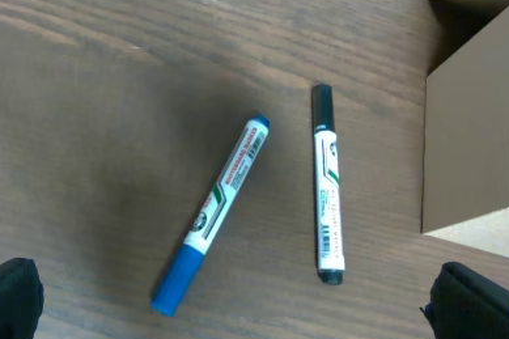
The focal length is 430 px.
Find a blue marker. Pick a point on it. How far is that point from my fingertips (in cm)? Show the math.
Where the fingertips would meet: pixel (229, 284), depth ≈ 9.5 cm
Blue marker: pixel (187, 262), depth ≈ 24.7 cm
Ahead = object depth - fingertip depth = 24.7 - 9.5 = 15.2 cm
Right of the fingertips ≈ -2.5 cm
Down from the fingertips ≈ 4.1 cm
Distance = sqrt(ahead^2 + right^2 + down^2) = sqrt(15.2^2 + (-2.5)^2 + 4.1^2) = 15.9 cm
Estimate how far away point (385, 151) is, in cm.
31.8
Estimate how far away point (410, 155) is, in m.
0.32
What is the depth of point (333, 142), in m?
0.29
